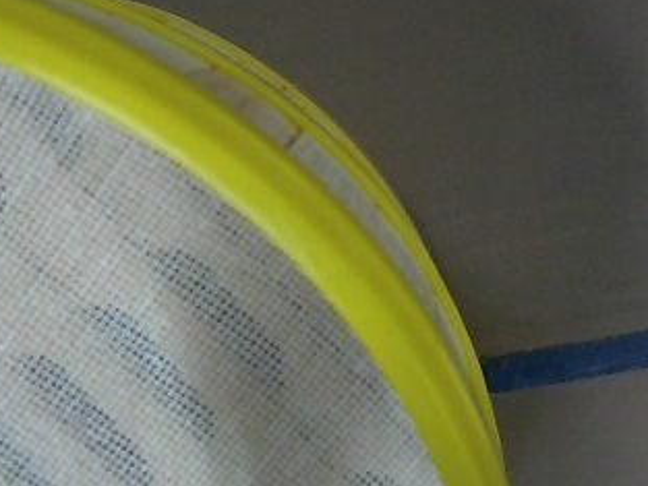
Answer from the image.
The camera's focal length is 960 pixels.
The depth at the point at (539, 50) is 23.0cm.
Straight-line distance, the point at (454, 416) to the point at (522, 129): 12.9cm.
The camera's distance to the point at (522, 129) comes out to 23.4cm.
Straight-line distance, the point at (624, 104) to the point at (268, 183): 14.6cm.
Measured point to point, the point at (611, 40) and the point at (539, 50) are 1.8cm apart.
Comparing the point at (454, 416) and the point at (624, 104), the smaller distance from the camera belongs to the point at (454, 416).
